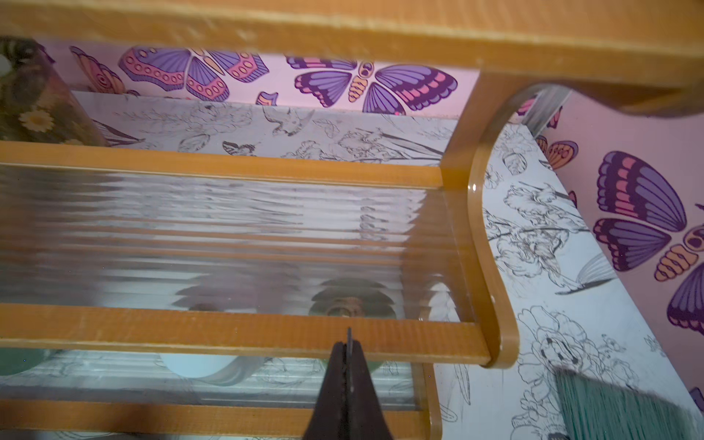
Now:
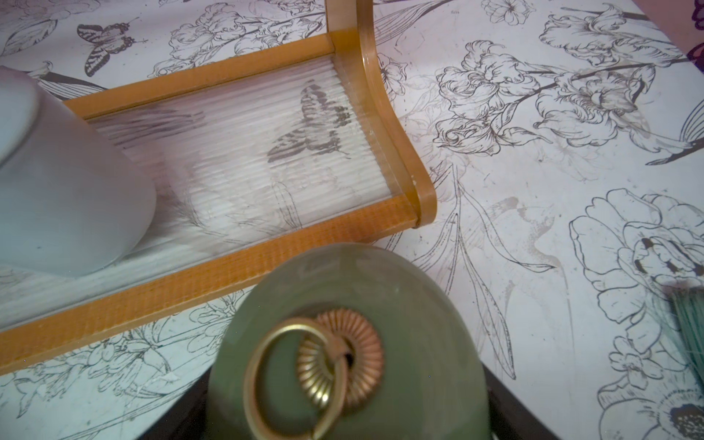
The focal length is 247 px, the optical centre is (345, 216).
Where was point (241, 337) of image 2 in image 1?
moved
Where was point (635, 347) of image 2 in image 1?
[535, 397]
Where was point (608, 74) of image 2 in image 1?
[541, 232]
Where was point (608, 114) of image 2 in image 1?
[538, 258]
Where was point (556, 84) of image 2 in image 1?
[510, 233]
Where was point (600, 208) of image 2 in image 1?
[526, 316]
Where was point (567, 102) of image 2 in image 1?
[515, 246]
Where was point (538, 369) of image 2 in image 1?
[482, 401]
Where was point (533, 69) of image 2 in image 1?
[498, 220]
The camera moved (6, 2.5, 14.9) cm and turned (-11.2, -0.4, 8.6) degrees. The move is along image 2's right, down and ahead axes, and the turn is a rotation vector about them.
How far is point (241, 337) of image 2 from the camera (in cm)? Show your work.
In image 1: it moved, so can't triangulate
Depth by eye ≈ 7.0 cm
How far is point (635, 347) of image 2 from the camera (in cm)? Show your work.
In image 1: (535, 397)
Lens distortion: small, but non-square pixels can throw off triangulation
Depth by eye ≈ 14.1 cm
